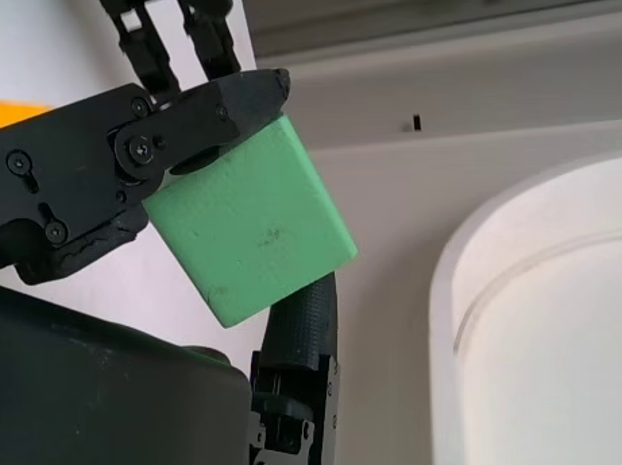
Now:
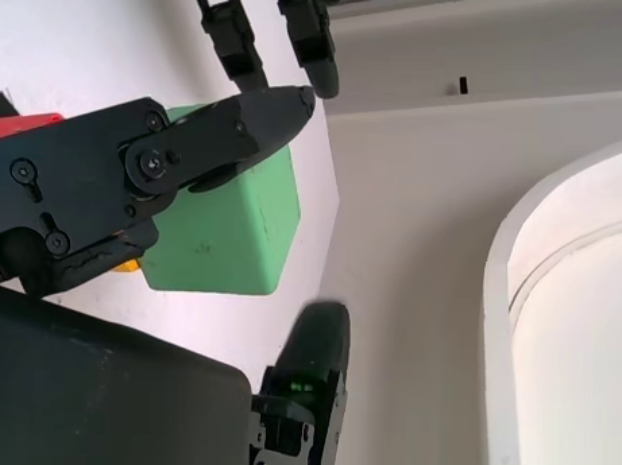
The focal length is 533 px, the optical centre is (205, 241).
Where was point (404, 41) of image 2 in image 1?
[362, 84]
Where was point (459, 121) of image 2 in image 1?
[410, 154]
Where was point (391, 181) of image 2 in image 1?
[347, 210]
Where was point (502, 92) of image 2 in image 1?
[454, 129]
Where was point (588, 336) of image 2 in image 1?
[534, 352]
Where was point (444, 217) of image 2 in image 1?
[396, 243]
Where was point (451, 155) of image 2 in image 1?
[402, 185]
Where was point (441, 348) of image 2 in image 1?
[395, 368]
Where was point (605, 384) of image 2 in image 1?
[550, 398]
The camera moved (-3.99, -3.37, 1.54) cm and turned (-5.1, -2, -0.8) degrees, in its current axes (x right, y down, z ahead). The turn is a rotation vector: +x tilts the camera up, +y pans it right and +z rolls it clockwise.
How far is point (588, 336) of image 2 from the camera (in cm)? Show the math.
Same point in image 1: (534, 352)
Lens distortion: too large to triangulate
Depth ≈ 73.4 cm
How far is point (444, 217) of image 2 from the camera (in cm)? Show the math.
Same point in image 1: (396, 243)
Lens distortion: small
With the camera's turn undone = (396, 243) rotated by (5.1, 2, 0.8) degrees = (418, 198)
Shift in x = 418 - 444 = -26 px
Pixels from centre = 418 - 205 = 213 px
Depth = (focal length × move right - pixels from centre × move ahead) / shift = (533 × (-3.99) - 213 × 1.54) / (-26) = (-2126.67 - 328.02) / (-26) = -2454.69 / (-26) = 94.4 cm
